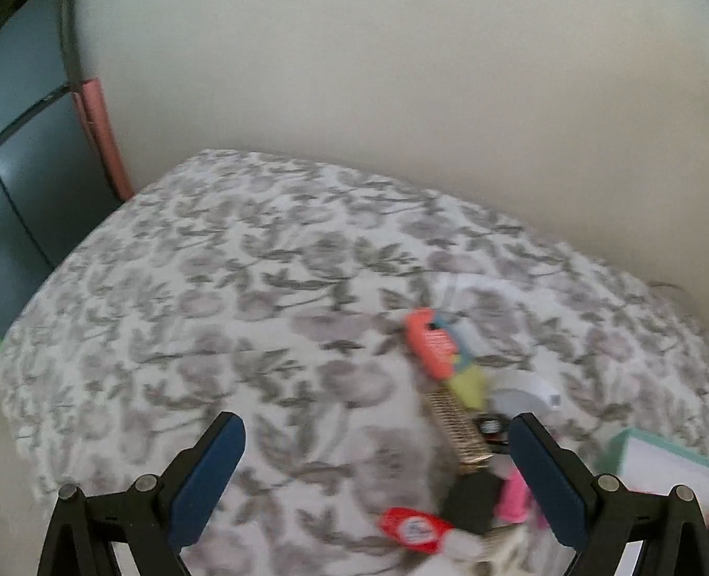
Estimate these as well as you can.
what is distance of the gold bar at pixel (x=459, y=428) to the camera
Approx. 20.8 centimeters.

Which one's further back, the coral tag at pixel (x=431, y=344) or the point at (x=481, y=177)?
The point at (x=481, y=177).

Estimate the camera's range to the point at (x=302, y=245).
Approx. 39.8 centimeters.

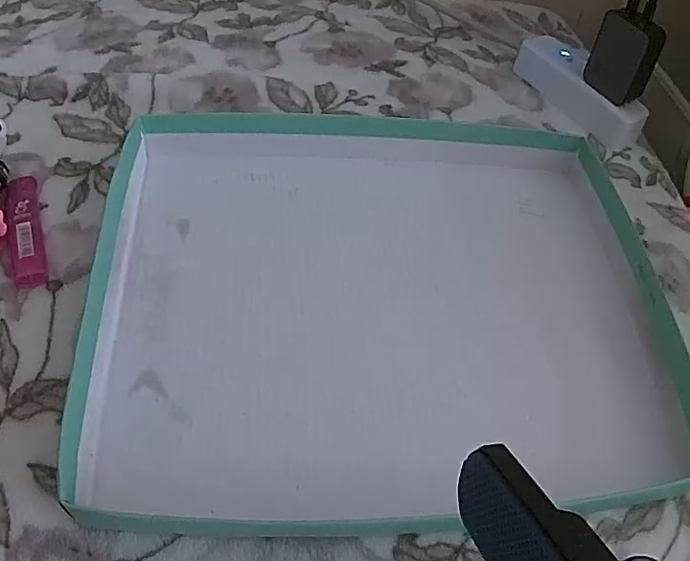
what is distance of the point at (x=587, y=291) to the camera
Approx. 32.1 centimeters.

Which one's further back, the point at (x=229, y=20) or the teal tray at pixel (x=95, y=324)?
The point at (x=229, y=20).

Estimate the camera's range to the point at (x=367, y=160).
Approx. 36.1 centimeters.

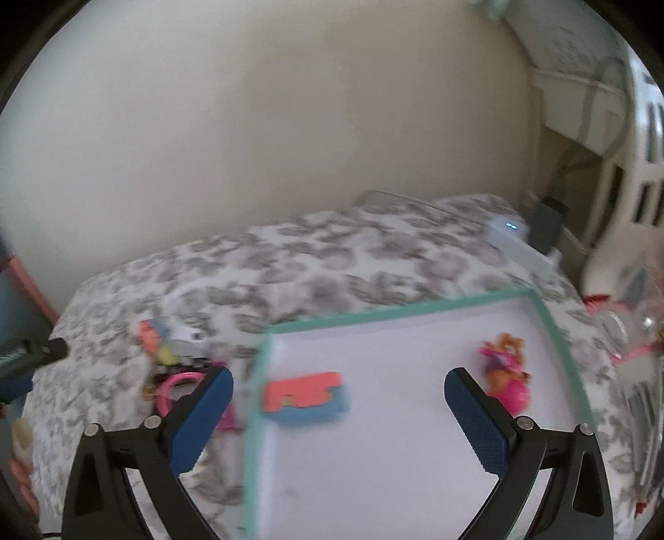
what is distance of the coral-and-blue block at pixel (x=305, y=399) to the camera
Approx. 20.1 centimeters.

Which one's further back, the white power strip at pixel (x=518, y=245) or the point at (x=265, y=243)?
The point at (x=265, y=243).

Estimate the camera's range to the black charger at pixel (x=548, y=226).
Approx. 22.1 centimeters.

